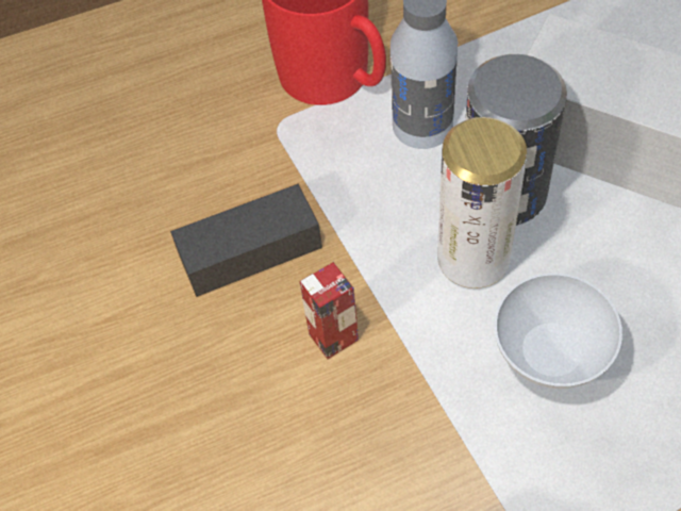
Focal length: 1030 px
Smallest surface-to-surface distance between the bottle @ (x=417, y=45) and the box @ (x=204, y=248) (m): 0.097 m
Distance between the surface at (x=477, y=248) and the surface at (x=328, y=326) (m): 0.112 m
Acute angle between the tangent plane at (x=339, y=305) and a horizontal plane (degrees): 90°
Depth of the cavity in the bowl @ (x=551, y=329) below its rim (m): 0.032 m
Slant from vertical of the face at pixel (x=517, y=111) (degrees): 90°
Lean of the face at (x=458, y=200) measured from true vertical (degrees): 0°
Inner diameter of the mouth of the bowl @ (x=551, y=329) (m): 0.081 m
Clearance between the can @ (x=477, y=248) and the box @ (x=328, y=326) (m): 0.079 m
